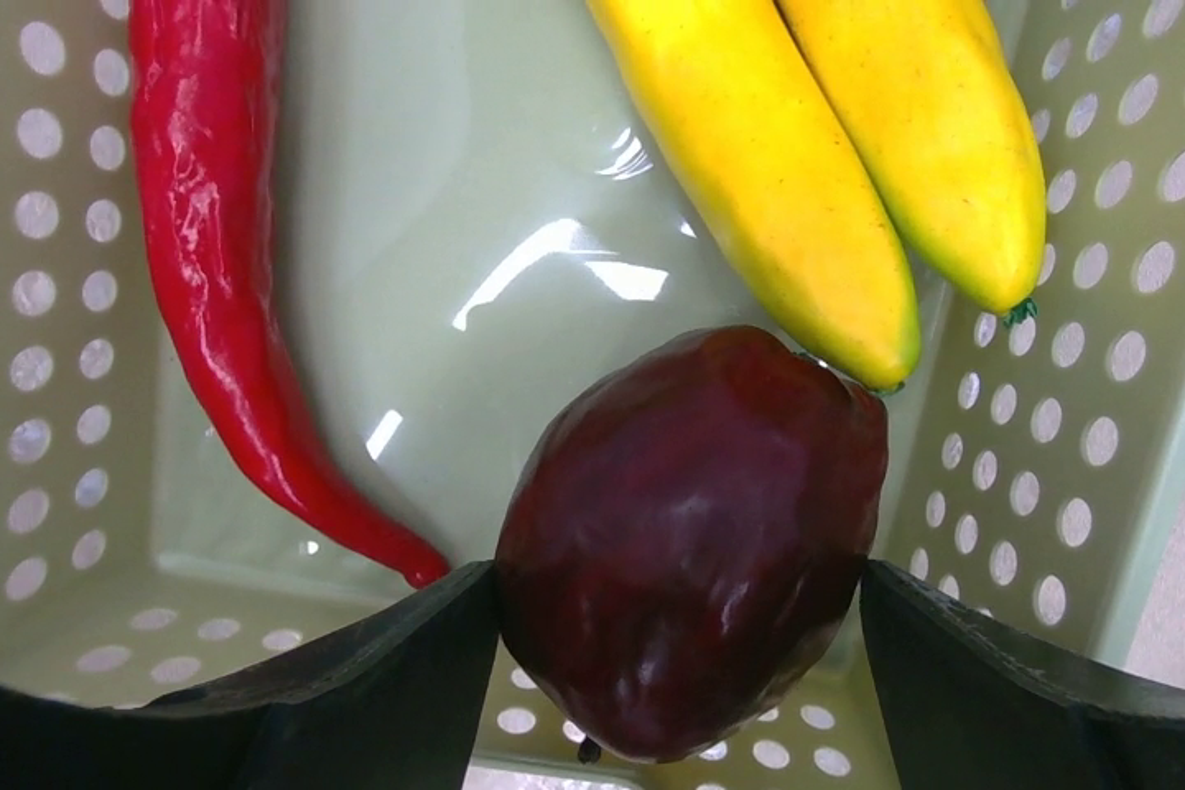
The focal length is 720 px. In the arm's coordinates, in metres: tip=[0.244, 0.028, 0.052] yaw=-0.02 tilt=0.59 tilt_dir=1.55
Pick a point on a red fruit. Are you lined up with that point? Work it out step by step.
Red fruit: at (685, 542)
Where the gripper would land: (679, 579)
Offset right in the picture ≈ 0.002 m
Offset up in the picture ≈ 0.020 m
Picture right, in the arm's axes = (cos(yaw), sin(yaw)) = (cos(-0.02), sin(-0.02)) = (1.000, -0.020)
Picture up, in the arm's axes = (-sin(yaw), cos(yaw)) = (0.020, 1.000)
Move = offset right * picture right + offset up * picture up = 0.002 * (1.000, -0.020) + 0.020 * (0.020, 1.000) = (0.002, 0.020) m
New position = tip + move = (0.244, 0.028) + (0.002, 0.020) = (0.246, 0.048) m
Length of the move = sqrt(0.002^2 + 0.020^2) = 0.02010 m
Lined up (within 0.02 m)? 0.02010 >= 0.02, so no
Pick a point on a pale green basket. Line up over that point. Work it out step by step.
Pale green basket: at (501, 262)
Where the gripper would land: (679, 579)
Offset right in the picture ≈ -0.043 m
Offset up in the picture ≈ 0.065 m
Picture right, in the arm's axes = (cos(yaw), sin(yaw)) = (cos(-0.02), sin(-0.02)) = (1.000, -0.020)
Picture up, in the arm's axes = (-sin(yaw), cos(yaw)) = (0.020, 1.000)
Move = offset right * picture right + offset up * picture up = -0.043 * (1.000, -0.020) + 0.065 * (0.020, 1.000) = (-0.042, 0.066) m
New position = tip + move = (0.244, 0.028) + (-0.042, 0.066) = (0.202, 0.094) m
Length of the move = sqrt((-0.042)^2 + 0.066^2) = 0.078 m
Lined up before the move (within 0.02 m)? 0.078 >= 0.02, so no
